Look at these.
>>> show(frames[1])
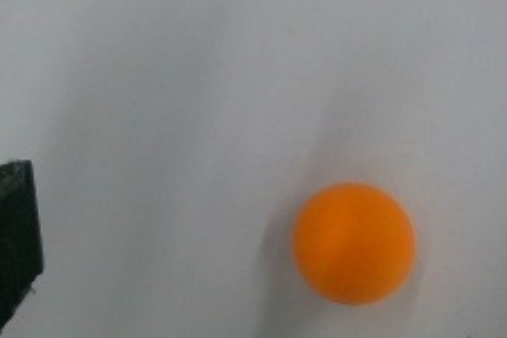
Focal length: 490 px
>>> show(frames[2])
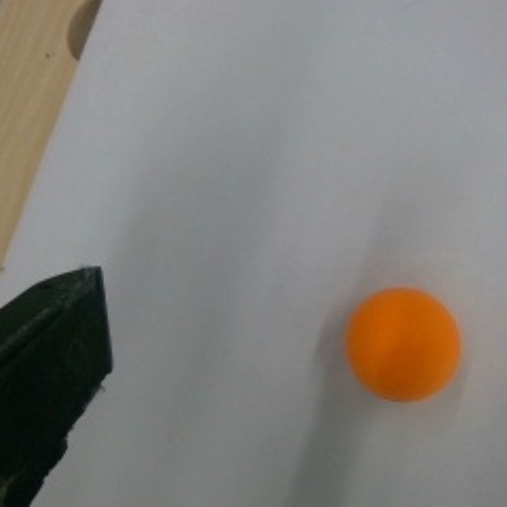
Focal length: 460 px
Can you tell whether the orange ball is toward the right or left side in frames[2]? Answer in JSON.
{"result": "right"}
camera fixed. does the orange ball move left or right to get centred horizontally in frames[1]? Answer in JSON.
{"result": "left"}
